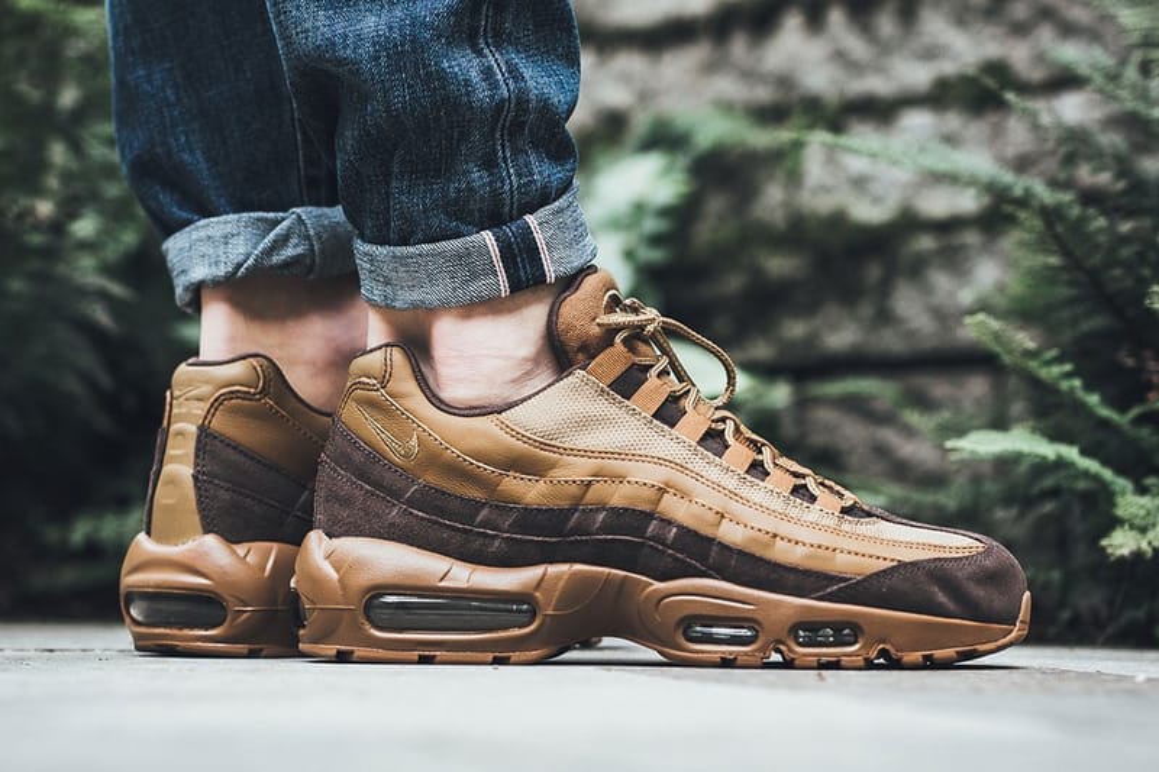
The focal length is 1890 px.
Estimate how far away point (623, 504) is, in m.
0.787
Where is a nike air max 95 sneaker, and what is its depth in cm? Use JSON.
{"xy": [619, 526], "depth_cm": 78.7}
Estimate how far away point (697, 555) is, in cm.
78.6
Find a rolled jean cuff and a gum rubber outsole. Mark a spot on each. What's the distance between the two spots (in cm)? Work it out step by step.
Rolled jean cuff: at (478, 259), depth ~ 77.7 cm
Gum rubber outsole: at (607, 611), depth ~ 79.0 cm
Offset across the image ~ 15.6 cm
Depth offset = 79.0 - 77.7 = 1.3 cm
Distance = sqrt(offset across the image**2 + depth offset**2) = sqrt(15.6**2 + 1.3**2) = 15.7 cm
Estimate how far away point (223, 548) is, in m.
0.835
